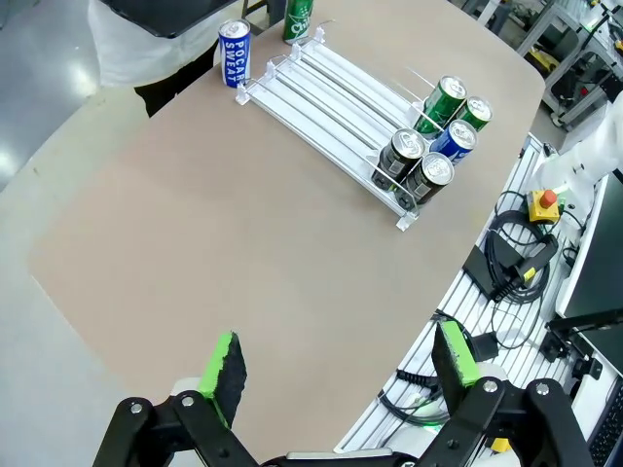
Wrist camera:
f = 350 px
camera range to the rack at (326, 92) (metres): 0.628
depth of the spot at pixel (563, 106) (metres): 1.927
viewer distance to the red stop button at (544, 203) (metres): 0.728
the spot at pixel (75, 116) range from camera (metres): 1.482
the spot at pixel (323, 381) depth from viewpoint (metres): 0.498
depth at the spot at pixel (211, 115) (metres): 0.587
